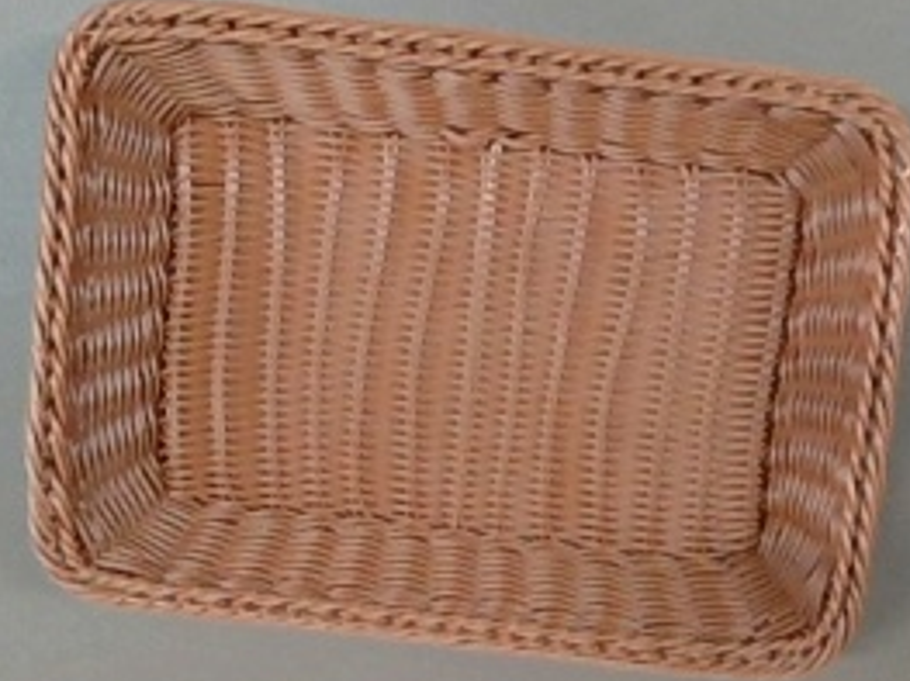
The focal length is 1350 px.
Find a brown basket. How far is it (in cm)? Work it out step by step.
Pixel: (482, 340)
Edge pixels: (41, 287), (893, 390)
Apparent span = sqrt((893 - 41)**2 + (390 - 287)**2) = 858 px
Physical span ~ 34.3 cm
Distance = focal length * physical span / apparent span = 1350 * 34.3 / 858 = 54.0 cm
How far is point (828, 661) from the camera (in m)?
0.56
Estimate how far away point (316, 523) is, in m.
0.60
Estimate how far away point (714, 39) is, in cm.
58.1
